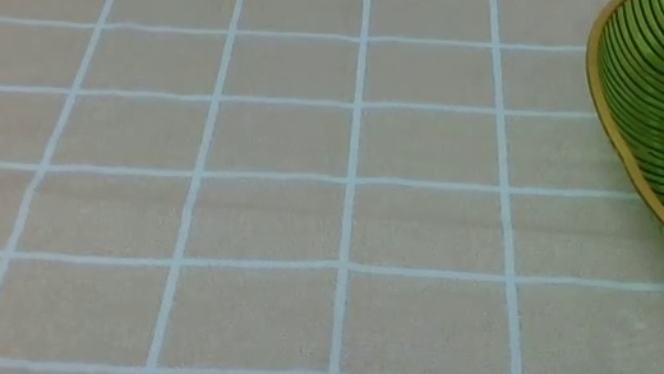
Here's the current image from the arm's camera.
<question>how far past point (58, 229) is point (425, 89), depth-wise</question>
<answer>5.6 cm</answer>
<question>how far past point (625, 333) is point (12, 151), depth-wise</question>
<answer>5.9 cm</answer>
<question>Point (58, 229) to point (340, 51), how far?</question>
<answer>12.8 cm</answer>
<question>What's the depth to point (52, 87)?</question>
<answer>39.9 cm</answer>
